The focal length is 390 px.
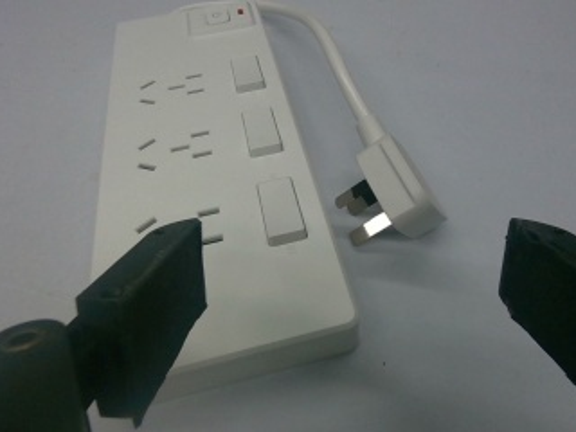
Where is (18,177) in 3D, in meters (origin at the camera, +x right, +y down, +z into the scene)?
(-0.136, -0.020, 0.207)

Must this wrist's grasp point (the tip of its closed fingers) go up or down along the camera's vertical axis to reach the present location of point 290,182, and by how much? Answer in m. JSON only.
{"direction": "up", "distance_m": 0.019}

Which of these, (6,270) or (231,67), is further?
(231,67)

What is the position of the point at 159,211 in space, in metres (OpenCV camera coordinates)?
(-0.049, -0.002, 0.154)

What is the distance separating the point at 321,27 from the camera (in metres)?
0.20

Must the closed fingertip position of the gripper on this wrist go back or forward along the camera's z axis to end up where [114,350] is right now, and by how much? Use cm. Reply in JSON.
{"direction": "back", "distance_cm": 4.6}

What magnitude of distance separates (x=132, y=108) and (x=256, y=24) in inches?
3.44

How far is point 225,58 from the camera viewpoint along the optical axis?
20.8 centimetres

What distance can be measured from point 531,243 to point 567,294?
0.01m

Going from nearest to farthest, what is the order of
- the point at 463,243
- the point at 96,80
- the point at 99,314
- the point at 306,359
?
the point at 99,314 < the point at 306,359 < the point at 463,243 < the point at 96,80

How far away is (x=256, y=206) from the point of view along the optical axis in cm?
15.0

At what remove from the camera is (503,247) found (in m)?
0.16

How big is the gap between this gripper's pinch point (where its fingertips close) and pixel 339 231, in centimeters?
5.8

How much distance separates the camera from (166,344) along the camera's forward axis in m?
0.08

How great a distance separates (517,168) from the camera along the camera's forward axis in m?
0.18

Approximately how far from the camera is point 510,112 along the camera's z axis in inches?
7.91

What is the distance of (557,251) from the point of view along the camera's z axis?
0.238 ft

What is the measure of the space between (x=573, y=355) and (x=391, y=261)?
0.292 ft

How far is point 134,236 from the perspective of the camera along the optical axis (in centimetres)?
14.8

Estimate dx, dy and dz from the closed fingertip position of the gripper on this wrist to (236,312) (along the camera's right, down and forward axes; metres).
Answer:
(-0.033, 0.024, 0.015)

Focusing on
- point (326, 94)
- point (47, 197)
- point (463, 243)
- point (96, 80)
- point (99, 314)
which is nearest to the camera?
point (99, 314)

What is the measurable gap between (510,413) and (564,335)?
0.07 metres

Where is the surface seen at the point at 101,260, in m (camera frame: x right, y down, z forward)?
(-0.066, 0.016, 0.143)

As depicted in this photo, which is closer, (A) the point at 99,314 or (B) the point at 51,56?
(A) the point at 99,314

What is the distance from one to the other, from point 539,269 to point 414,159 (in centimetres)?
11.8

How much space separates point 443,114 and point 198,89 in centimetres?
12.8

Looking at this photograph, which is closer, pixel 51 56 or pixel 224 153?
pixel 224 153
